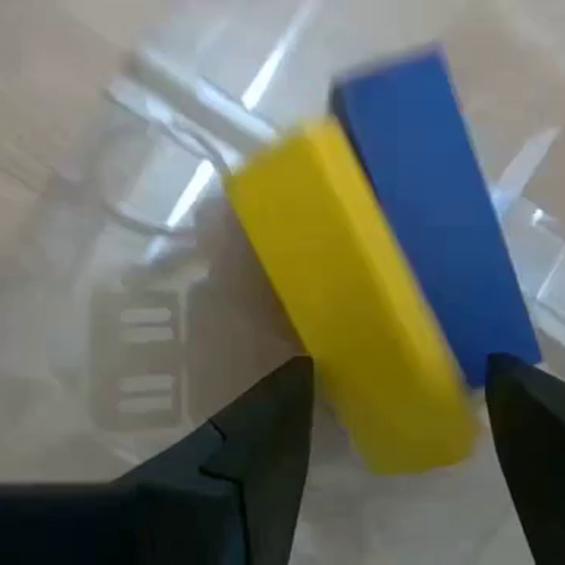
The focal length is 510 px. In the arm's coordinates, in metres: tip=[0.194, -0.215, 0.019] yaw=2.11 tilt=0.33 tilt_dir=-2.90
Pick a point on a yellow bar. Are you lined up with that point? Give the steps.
Yellow bar: at (347, 298)
Going straight down, the gripper lands at: (401, 373)
Gap right in the image ~ -0.011 m
Gap up in the image ~ 0.016 m
Image right, in the arm's axes = (cos(yaw), sin(yaw)) = (cos(2.11), sin(2.11)) = (-0.513, 0.858)
Image up, in the arm's axes = (-sin(yaw), cos(yaw)) = (-0.858, -0.513)
Move = gap right * image right + gap up * image up = -0.011 * (-0.513, 0.858) + 0.016 * (-0.858, -0.513) = (-0.008, -0.018) m
New position = tip + move = (0.194, -0.215) + (-0.008, -0.018) = (0.186, -0.233) m
Distance to move = sqrt((-0.008)**2 + (-0.018)**2) = 0.01970 m
Lined up (within 0.02 m)? 0.01970 < 0.02, so yes
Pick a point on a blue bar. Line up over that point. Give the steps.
Blue bar: at (433, 204)
Going straight down, the gripper lands at: (401, 373)
Gap right in the image ~ 0.006 m
Gap up in the image ~ 0.035 m
Image right, in the arm's axes = (cos(yaw), sin(yaw)) = (cos(2.11), sin(2.11)) = (-0.513, 0.858)
Image up, in the arm's axes = (-sin(yaw), cos(yaw)) = (-0.858, -0.513)
Move = gap right * image right + gap up * image up = 0.006 * (-0.513, 0.858) + 0.035 * (-0.858, -0.513) = (-0.033, -0.013) m
New position = tip + move = (0.194, -0.215) + (-0.033, -0.013) = (0.161, -0.228) m
Distance to move = sqrt((-0.033)**2 + (-0.013)**2) = 0.035 m
Lined up to begin with (within 0.02 m)? 0.035 >= 0.02, so no
